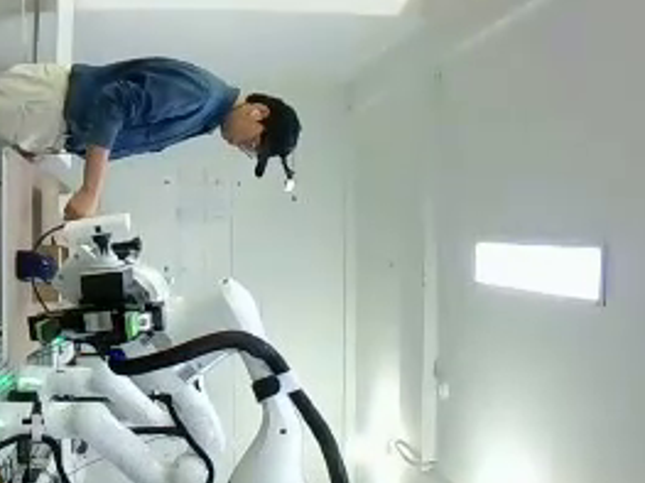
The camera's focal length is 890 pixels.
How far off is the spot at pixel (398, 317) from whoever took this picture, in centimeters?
approximately 459.8 centimeters
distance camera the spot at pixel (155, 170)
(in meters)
approximately 4.825 meters
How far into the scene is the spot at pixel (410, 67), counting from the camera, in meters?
approximately 4.264 meters
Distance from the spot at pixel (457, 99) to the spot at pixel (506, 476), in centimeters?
approximately 163.2 centimeters
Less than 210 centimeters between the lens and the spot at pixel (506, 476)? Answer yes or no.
no
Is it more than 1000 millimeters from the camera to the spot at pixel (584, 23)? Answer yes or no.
yes
